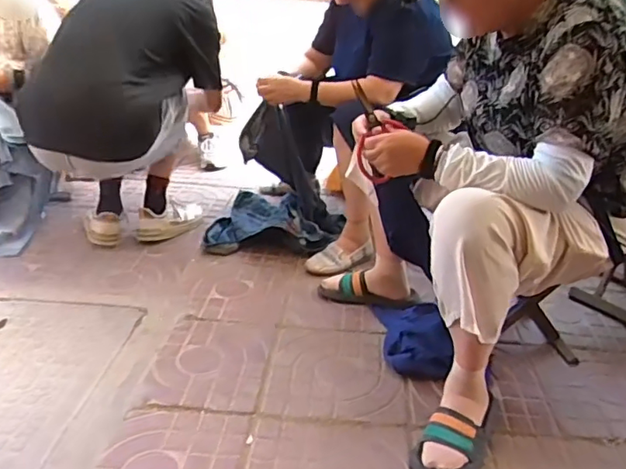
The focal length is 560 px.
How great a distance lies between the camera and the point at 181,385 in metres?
1.244

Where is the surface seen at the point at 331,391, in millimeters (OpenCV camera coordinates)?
(43, 348, 1240)

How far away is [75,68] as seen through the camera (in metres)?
1.418

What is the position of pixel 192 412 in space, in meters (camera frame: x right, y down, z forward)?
(-0.240, 0.358, 1.156)

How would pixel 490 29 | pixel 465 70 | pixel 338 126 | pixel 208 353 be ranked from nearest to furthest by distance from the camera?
pixel 490 29 < pixel 465 70 < pixel 208 353 < pixel 338 126

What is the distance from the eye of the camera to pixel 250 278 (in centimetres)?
165.3

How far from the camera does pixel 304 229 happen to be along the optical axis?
70.07 inches

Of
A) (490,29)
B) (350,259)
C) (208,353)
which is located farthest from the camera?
(350,259)

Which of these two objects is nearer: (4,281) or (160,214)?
(4,281)

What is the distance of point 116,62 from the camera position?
1.399m

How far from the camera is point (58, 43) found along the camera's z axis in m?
1.420

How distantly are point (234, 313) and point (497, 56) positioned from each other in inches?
35.41

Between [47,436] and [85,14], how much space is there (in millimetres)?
968

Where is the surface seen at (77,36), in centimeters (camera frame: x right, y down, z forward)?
(-57.1, -48.4, 139.9)

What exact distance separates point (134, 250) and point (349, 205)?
67.6cm

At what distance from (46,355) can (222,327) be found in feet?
1.294

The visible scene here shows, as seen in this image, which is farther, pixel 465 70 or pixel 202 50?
pixel 202 50

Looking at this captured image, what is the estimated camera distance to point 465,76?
3.799 feet

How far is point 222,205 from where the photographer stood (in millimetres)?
2073

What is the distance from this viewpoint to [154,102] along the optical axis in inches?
57.89

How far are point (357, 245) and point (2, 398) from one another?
98.3cm

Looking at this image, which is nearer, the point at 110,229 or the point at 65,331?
the point at 65,331

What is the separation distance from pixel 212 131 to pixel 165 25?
0.943 meters
